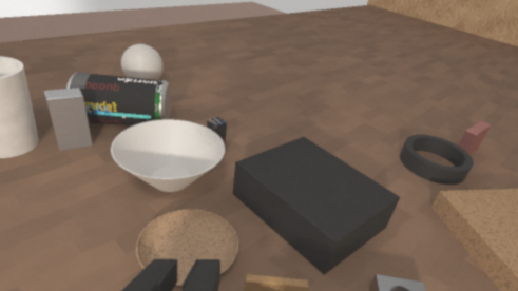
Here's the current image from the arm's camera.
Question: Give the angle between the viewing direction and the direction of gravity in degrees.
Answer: 58 degrees

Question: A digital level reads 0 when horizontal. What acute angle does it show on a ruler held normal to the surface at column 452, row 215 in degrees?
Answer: 0 degrees

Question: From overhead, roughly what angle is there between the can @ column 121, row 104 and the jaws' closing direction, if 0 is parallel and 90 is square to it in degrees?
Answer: 4 degrees

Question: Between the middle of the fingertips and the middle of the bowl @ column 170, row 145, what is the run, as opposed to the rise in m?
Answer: 0.232 m

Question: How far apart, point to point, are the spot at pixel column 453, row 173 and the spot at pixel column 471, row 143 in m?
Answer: 0.091 m

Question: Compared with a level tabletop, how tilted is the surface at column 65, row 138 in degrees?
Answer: 90 degrees

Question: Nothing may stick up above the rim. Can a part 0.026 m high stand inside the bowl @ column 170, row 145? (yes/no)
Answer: Yes

